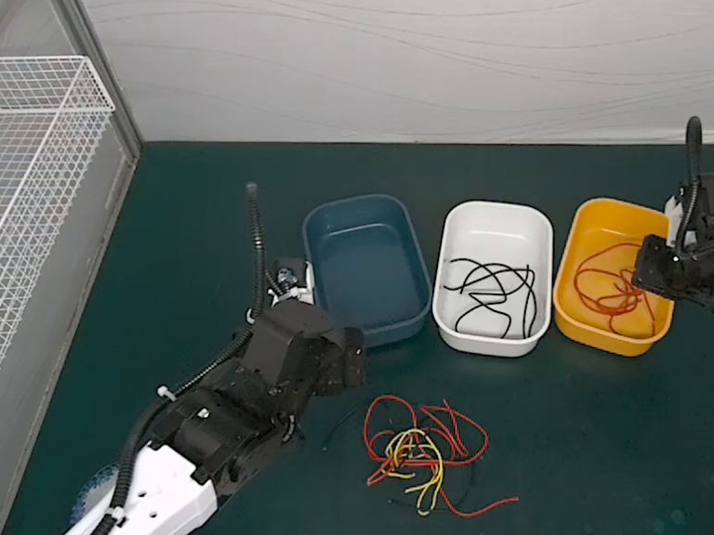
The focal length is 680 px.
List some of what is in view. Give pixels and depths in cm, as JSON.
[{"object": "black cable", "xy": [489, 285], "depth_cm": 104.2}]
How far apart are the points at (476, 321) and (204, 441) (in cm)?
51.7
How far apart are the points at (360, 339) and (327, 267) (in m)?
0.351
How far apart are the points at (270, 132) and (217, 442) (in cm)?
78.6
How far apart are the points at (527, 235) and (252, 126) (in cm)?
54.0
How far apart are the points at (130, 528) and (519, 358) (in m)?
0.590
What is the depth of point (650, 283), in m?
0.853
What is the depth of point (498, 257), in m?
1.076
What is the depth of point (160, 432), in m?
0.533
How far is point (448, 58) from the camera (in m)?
1.128
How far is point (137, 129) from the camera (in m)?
1.226
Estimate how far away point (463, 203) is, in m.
1.058
